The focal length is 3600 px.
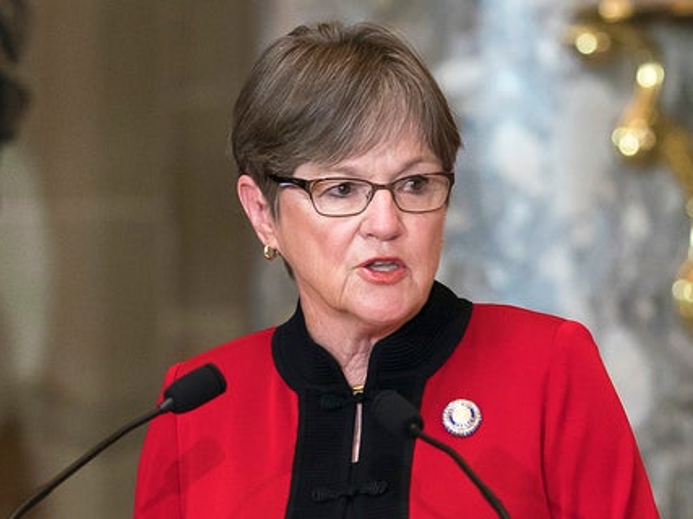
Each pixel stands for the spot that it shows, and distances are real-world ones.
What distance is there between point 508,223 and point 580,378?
3.86 meters

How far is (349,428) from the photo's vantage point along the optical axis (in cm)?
550

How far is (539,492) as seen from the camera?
17.1ft

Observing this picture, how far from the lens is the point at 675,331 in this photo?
914cm

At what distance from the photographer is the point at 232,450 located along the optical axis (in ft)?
18.4

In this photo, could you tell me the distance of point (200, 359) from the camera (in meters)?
5.89

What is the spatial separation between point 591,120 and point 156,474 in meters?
3.50

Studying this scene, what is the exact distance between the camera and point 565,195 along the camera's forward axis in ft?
29.7

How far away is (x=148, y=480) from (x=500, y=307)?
0.64m

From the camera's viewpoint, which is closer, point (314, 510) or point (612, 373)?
point (314, 510)

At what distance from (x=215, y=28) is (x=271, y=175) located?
4.33 m

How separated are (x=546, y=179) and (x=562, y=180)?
0.17 feet

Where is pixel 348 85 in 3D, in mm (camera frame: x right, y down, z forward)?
(2, -255, 5258)

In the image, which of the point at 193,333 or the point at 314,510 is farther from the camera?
the point at 193,333

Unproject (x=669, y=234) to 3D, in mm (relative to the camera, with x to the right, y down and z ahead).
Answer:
(820, -64, 9136)

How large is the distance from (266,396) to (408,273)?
0.54 m

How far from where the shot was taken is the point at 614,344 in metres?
9.05

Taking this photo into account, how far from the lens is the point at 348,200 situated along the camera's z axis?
525 cm

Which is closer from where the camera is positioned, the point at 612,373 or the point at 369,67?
the point at 369,67

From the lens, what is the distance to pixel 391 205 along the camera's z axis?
5175mm

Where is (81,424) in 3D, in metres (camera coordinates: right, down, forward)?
(-0.68, 0.42, 9.24)
